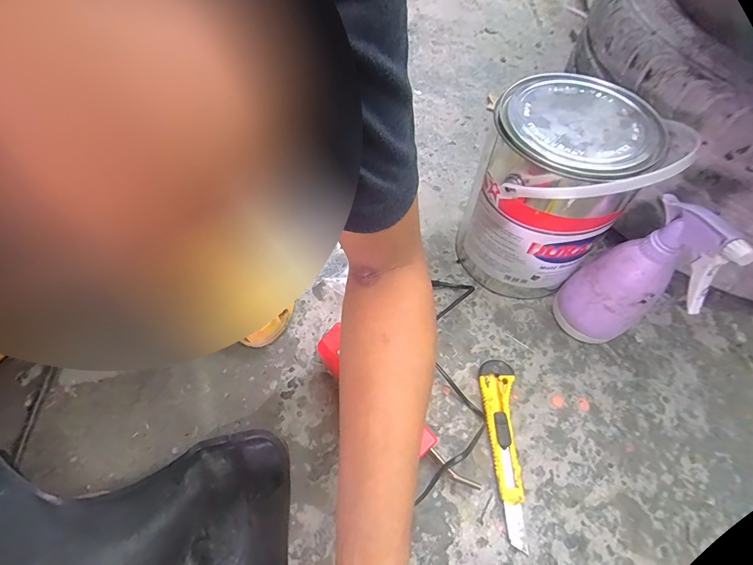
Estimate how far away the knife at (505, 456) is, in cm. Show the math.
Opposite edges: (494, 359), (510, 544)
Actual size parallel to the image plane: about 19.8 cm
Size in pixels = sqrt((510 - 494)^2 + (544 - 359)^2) = 186 px
Focal length: about 380 px
Depth = focal length * actual size / size in pixels = 380 * 19.8 / 186 = 40.5 cm
